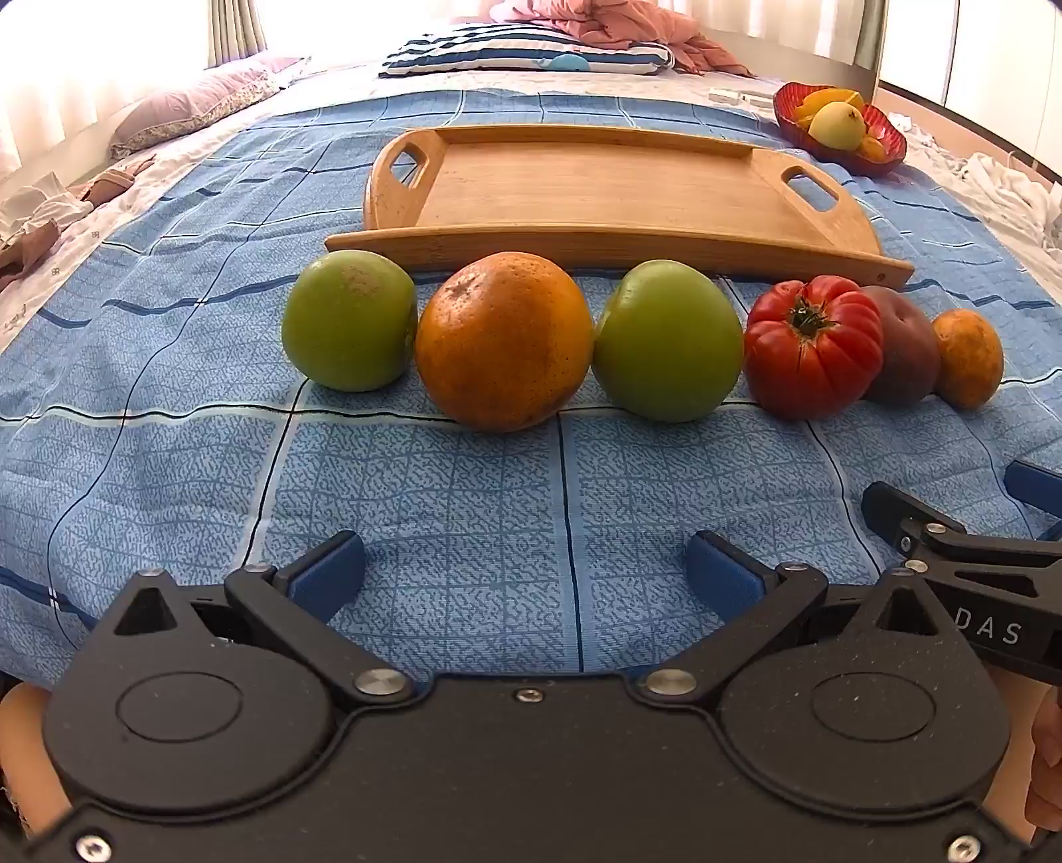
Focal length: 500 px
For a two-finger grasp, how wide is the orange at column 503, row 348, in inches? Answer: about 2.4 inches
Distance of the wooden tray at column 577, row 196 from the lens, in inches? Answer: about 12.9 inches
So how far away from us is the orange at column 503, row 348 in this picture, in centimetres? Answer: about 15.1 centimetres
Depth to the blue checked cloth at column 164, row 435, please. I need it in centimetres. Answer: about 17.4 centimetres
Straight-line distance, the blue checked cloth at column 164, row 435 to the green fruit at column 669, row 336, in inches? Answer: about 8.3 inches
